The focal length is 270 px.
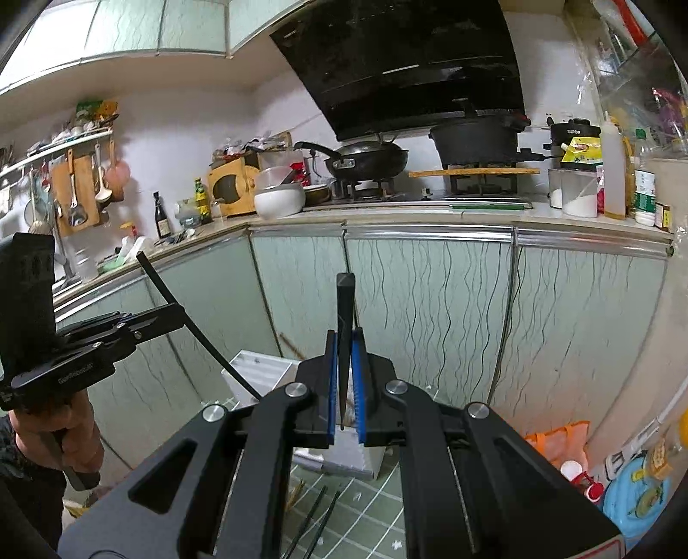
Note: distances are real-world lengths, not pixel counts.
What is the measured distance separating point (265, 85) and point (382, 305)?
1592mm

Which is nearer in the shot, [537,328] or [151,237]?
[537,328]

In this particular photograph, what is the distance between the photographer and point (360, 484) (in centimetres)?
32.0

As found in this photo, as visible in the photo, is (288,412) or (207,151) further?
(207,151)

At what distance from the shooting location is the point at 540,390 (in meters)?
0.51

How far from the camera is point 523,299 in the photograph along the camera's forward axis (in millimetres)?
489

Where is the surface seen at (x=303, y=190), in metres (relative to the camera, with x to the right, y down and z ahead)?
(-0.136, -0.308, 0.925)

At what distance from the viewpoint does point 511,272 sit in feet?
1.61

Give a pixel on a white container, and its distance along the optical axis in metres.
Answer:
(262, 370), 0.361 metres

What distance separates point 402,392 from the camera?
77 mm

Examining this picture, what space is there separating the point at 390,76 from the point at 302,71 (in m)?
0.39

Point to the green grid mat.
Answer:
[370, 512]

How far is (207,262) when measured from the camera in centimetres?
86.6

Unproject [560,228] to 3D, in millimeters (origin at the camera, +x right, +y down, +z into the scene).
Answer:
(445, -93, 395)

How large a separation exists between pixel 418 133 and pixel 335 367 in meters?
1.19

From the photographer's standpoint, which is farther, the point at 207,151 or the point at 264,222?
the point at 207,151

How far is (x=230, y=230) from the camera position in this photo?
36.61 inches

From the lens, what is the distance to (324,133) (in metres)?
1.29

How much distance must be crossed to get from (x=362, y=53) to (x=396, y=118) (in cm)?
33.3
